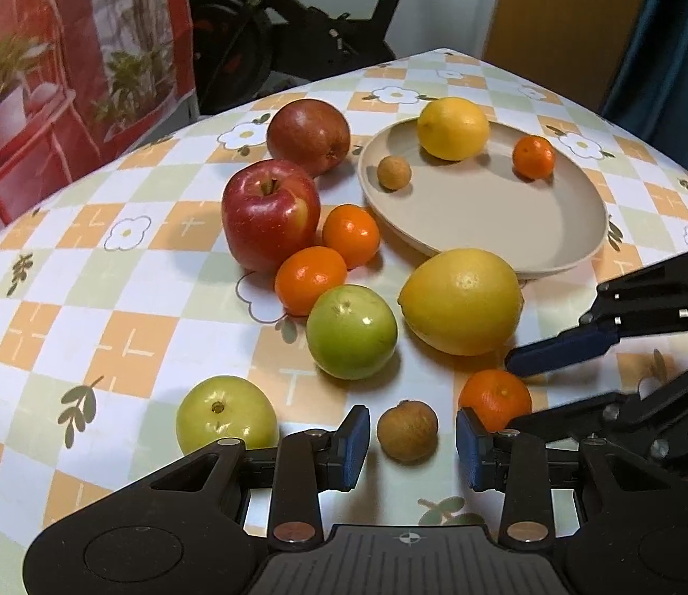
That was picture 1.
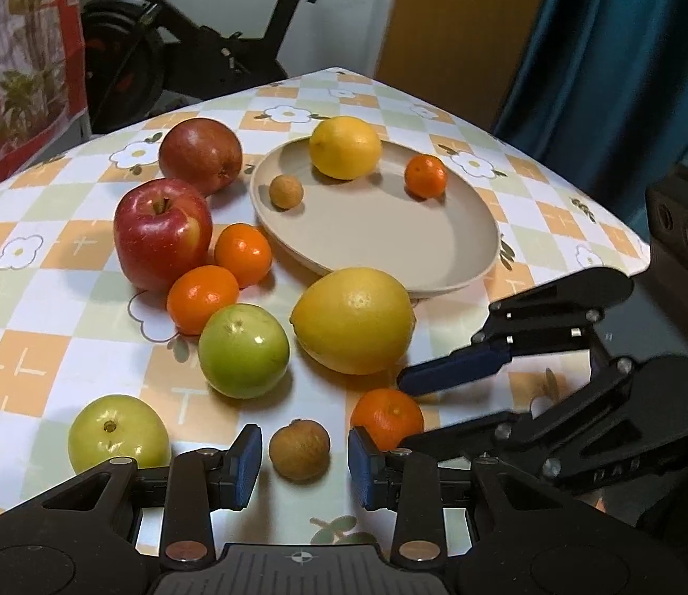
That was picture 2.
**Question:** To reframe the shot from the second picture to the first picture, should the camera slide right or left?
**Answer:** Left

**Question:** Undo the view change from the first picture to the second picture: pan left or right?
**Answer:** Left

